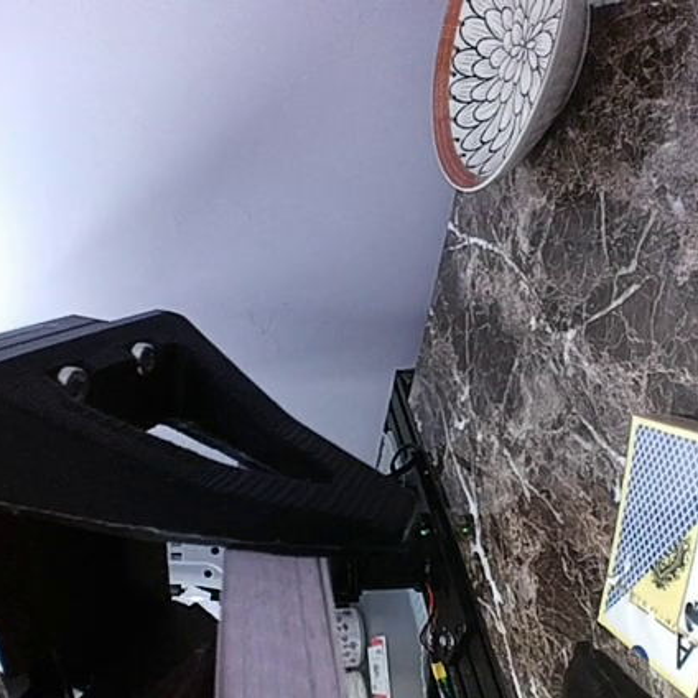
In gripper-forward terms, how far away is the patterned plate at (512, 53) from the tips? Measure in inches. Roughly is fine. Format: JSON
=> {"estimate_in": 13}
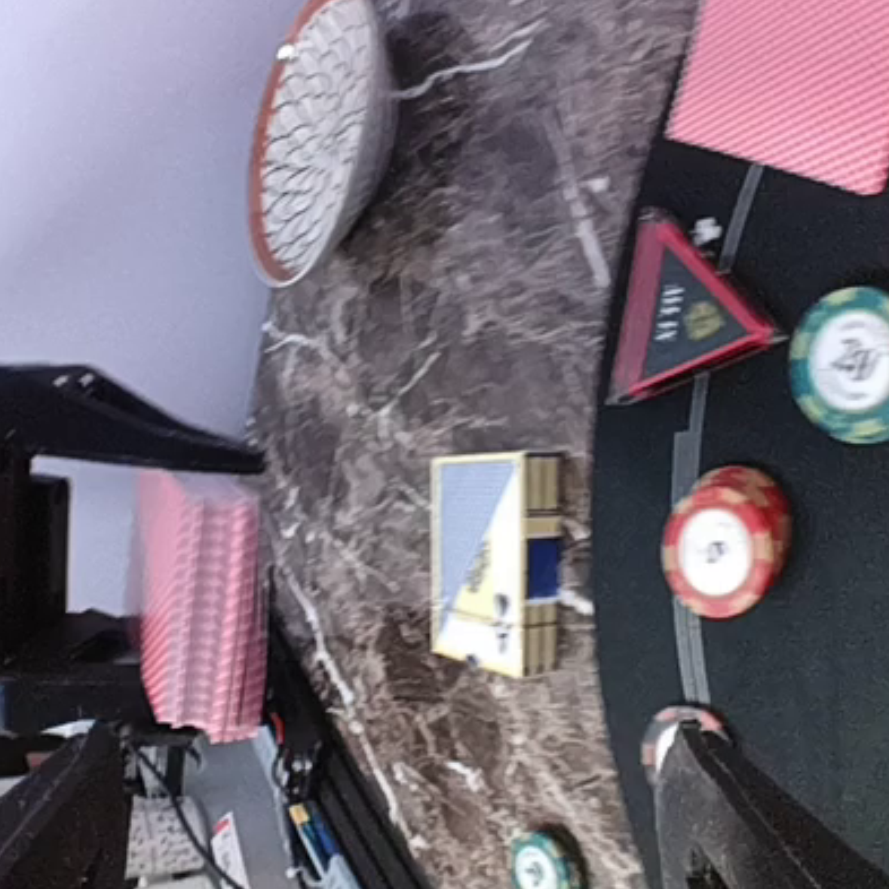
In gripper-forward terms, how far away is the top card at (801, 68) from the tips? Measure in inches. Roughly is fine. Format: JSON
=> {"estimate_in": 6}
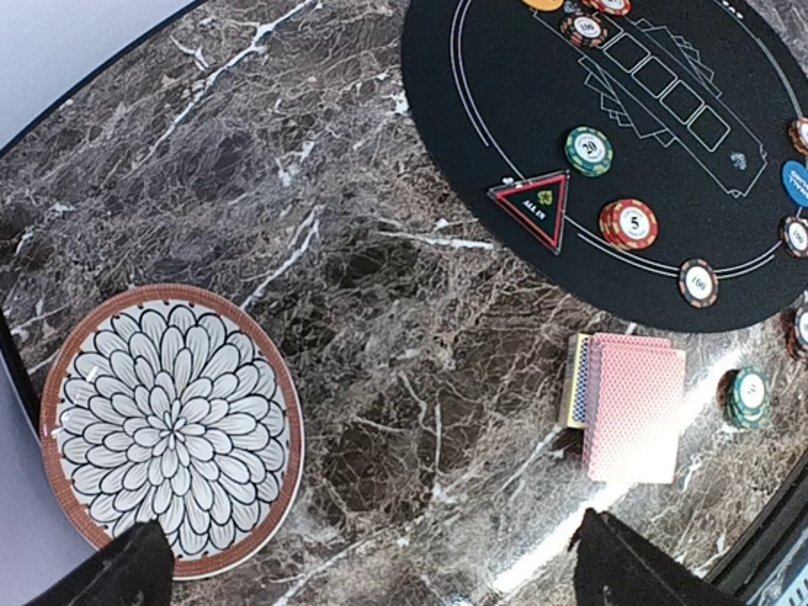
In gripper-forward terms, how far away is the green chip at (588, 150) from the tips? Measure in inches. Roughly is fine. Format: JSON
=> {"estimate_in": 12}
